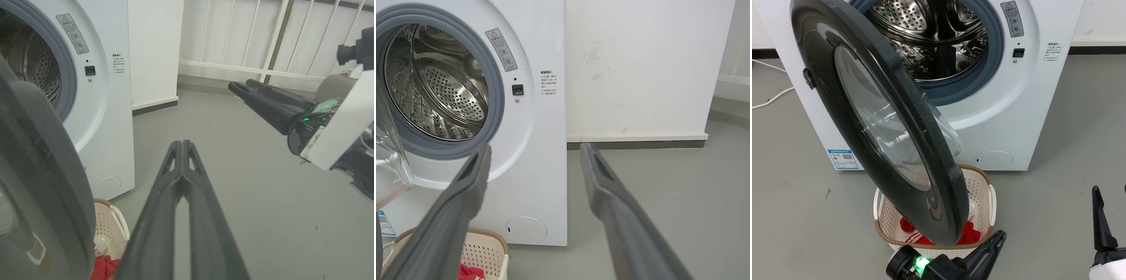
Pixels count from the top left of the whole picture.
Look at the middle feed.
1. Give me the difference in range between point (550, 0) and point (434, 272), the first being farther. Give it in millimetres. Just the number.
317
2. In terms of distance from the camera, does point (700, 201) exceed point (689, 119)? True or false?
False
3. Depth-wise, point (720, 218) or point (659, 42): which comes first?
point (720, 218)
